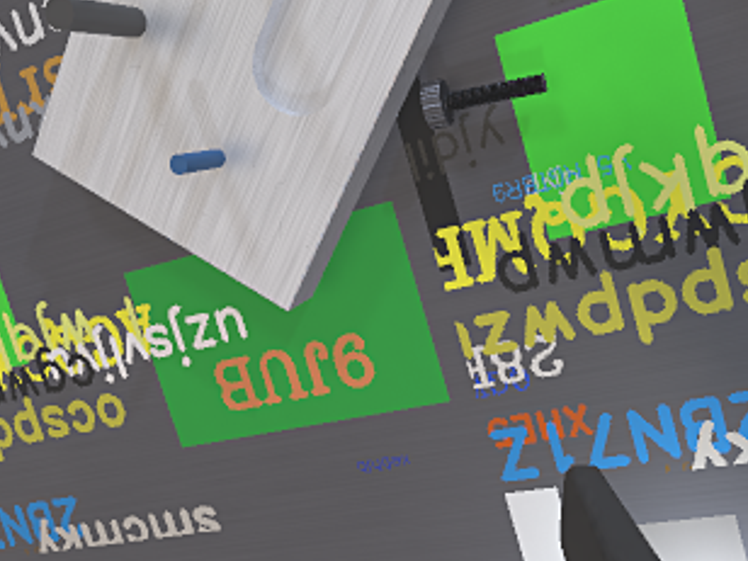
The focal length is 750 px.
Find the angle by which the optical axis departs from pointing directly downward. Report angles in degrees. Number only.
25
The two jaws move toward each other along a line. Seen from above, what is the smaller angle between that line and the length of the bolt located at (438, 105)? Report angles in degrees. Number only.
13
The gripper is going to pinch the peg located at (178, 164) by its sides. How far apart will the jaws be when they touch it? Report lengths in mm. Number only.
6
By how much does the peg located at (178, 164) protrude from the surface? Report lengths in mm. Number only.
21
